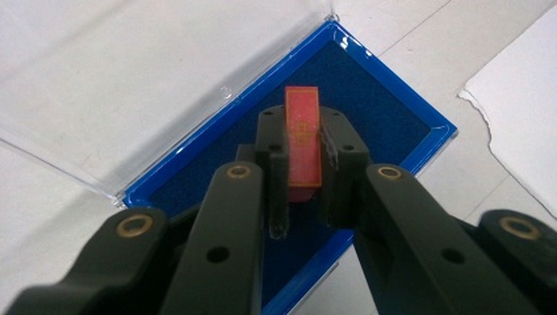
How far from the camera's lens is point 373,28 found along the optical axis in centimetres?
16.3

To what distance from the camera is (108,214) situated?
0.133 m

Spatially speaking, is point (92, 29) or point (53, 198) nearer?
point (53, 198)

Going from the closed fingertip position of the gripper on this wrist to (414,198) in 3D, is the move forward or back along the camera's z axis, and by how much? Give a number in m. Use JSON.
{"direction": "back", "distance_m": 0.039}

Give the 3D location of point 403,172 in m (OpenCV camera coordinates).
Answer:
(0.035, 0.004, 0.080)

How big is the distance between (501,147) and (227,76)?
149mm

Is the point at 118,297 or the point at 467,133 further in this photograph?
the point at 467,133

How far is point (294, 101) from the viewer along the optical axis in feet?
0.348

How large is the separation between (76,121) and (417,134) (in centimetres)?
16.8

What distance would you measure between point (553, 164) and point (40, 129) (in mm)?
263

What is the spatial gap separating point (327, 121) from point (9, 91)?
16.3 cm

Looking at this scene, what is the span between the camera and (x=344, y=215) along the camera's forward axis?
9.0 cm

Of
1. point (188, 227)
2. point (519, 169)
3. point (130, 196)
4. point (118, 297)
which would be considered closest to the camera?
point (118, 297)

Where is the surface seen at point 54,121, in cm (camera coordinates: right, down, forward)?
(-11.3, -1.8, 14.3)

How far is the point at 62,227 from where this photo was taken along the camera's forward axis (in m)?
0.131

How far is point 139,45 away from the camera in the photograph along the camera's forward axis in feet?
0.507

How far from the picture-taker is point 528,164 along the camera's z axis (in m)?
0.146

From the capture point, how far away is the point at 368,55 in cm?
13.9

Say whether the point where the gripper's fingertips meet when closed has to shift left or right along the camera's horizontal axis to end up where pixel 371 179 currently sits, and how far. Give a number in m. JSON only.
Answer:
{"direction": "right", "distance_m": 0.020}

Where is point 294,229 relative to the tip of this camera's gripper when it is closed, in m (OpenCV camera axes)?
(0.002, 0.035, 0.013)

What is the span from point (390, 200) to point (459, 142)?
0.106 m

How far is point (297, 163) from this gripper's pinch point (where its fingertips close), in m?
0.009

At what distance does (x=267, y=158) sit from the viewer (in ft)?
0.287

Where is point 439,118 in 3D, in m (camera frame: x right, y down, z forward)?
(0.075, -0.018, 0.133)

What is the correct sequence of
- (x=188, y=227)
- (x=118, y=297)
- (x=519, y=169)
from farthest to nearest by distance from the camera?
(x=519, y=169) > (x=188, y=227) > (x=118, y=297)

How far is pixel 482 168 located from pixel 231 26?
15.4cm

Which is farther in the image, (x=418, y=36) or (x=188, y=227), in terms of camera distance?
(x=418, y=36)
